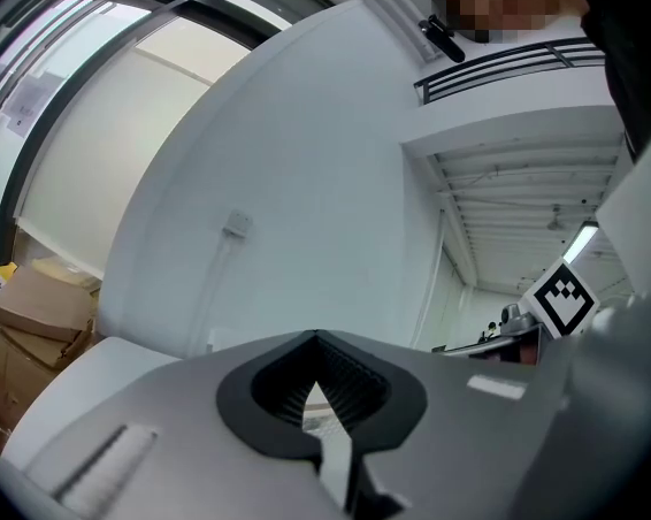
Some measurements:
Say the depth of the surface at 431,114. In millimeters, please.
1086 millimetres
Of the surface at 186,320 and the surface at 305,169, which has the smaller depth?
The surface at 186,320
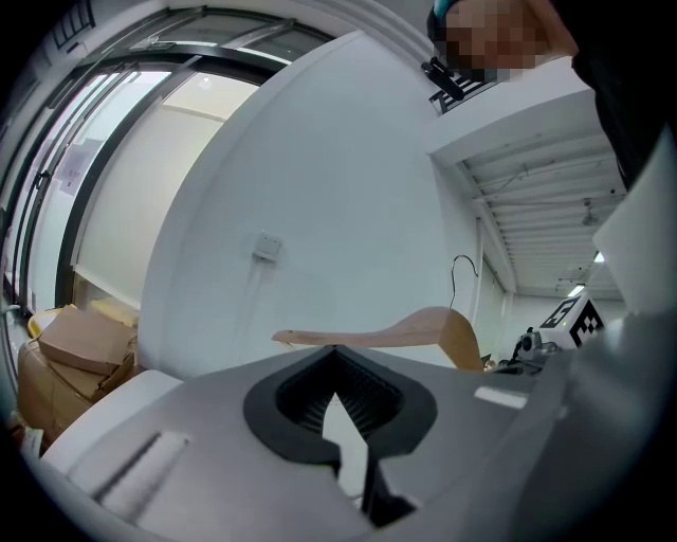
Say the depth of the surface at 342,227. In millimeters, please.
671 millimetres
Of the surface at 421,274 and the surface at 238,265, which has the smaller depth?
The surface at 238,265
